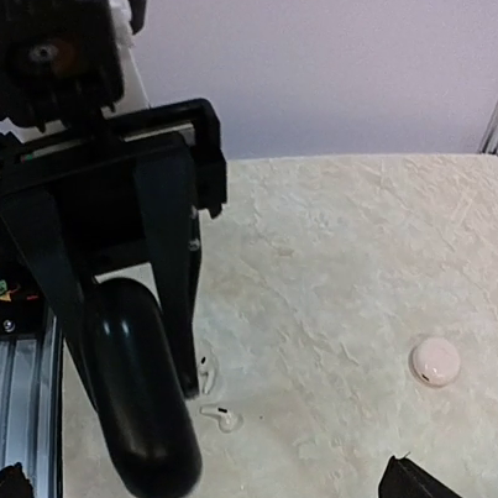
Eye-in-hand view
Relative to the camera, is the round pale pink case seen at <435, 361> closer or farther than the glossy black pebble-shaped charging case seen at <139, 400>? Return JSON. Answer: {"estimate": "farther"}
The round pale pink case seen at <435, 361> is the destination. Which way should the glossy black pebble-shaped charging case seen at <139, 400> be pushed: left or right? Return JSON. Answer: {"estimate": "right"}
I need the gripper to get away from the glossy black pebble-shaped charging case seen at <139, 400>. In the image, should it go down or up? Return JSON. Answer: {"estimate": "down"}
